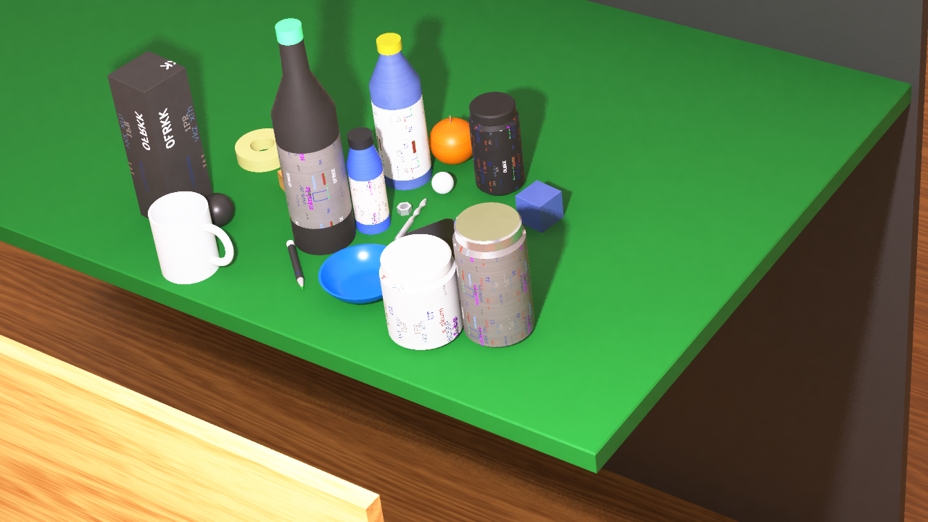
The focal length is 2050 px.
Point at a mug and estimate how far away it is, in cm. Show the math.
Position in the image: (187, 238)
Edges: (180, 191), (202, 280)
Span in pixels = √((202 - 180)² + (280 - 191)²) = 92 px
True span ≈ 11.0 cm
Distance from the camera = focal length · true span / span in pixels = 2050 · 11.0 / 92 = 245.1 cm
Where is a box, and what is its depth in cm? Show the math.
Position in the image: (159, 129)
Edges: (142, 54), (175, 192)
Span in pixels = √((175 - 142)² + (192 - 54)²) = 142 px
True span ≈ 17.2 cm
Distance from the camera = focal length · true span / span in pixels = 2050 · 17.2 / 142 = 248.3 cm
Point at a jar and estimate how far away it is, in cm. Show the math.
Position in the image: (420, 292)
Edges: (412, 235), (429, 349)
Span in pixels = √((429 - 412)² + (349 - 235)²) = 115 px
True span ≈ 13.0 cm
Distance from the camera = focal length · true span / span in pixels = 2050 · 13.0 / 115 = 231.7 cm
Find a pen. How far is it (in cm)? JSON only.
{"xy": [295, 263], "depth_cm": 244.8}
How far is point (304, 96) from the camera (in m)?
2.349
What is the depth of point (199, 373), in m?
3.762
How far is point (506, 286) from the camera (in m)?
2.245
